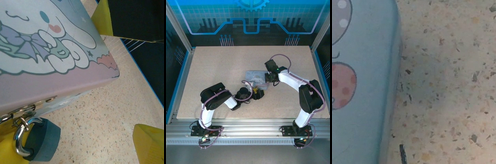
Please report the distance between the lens and the thin dark metal key seen at (403, 162).

157 mm

How far away from the viewer does point (397, 87) sit?

160 mm

Which is nearer to us in this shot, point (376, 131) or point (457, 97)?

Point (376, 131)

